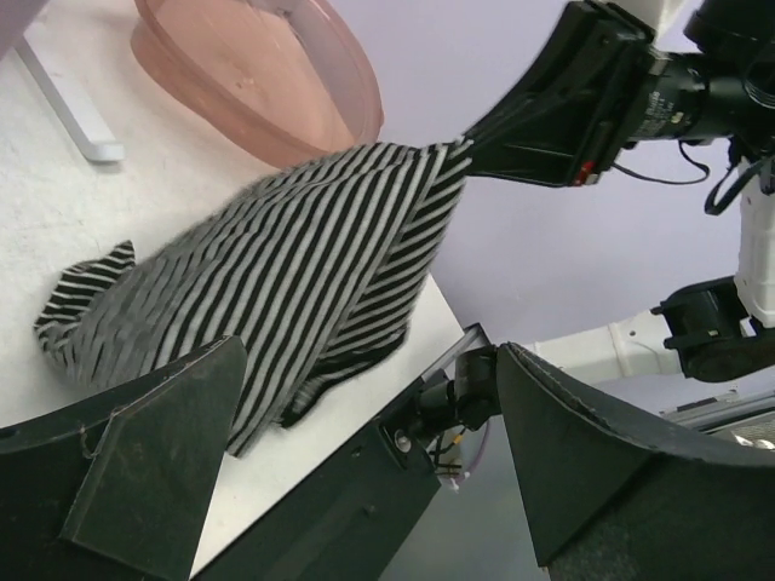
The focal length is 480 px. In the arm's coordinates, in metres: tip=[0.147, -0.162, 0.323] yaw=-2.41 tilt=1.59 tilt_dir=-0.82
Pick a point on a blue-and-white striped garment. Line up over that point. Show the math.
Blue-and-white striped garment: pixel (308, 269)
Spot straight below the gripper: (30, 526)
Gap right in the picture ≈ 0.031 m
Gap up in the picture ≈ 0.114 m
Picture right, in the arm's axes = (cos(yaw), sin(yaw)) = (cos(-2.41), sin(-2.41)) = (-0.744, -0.668)
Picture up, in the arm's axes = (-sin(yaw), cos(yaw)) = (0.668, -0.744)
Move = gap right × picture right + gap up × picture up = 0.031 × (-0.744, -0.668) + 0.114 × (0.668, -0.744) = (0.053, -0.106) m
Target = tip + move = (0.147, -0.162) + (0.053, -0.106) = (0.200, -0.268) m
Distance to move = √(0.053² + (-0.106)²) = 0.119 m
Already lined up (within 0.02 m)? 0.119 ≥ 0.02, so no
